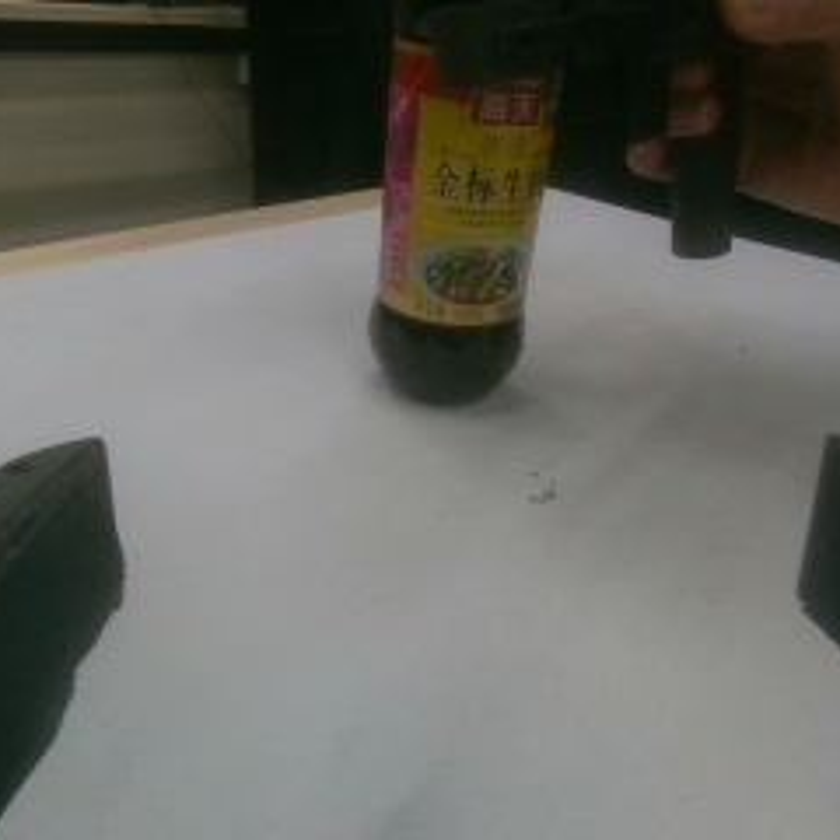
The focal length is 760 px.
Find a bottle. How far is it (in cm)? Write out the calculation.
Pixel: (470, 138)
Opposite edges: (387, 197), (537, 210)
Size in the image = sqrt((537 - 387)^2 + (210 - 197)^2) = 151 px
True size: about 5.6 cm
Depth = focal length * true size / size in the image = 760 * 5.6 / 151 = 28.2 cm
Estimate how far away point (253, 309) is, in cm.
39.8
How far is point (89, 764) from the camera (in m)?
0.168
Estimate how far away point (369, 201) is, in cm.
68.3
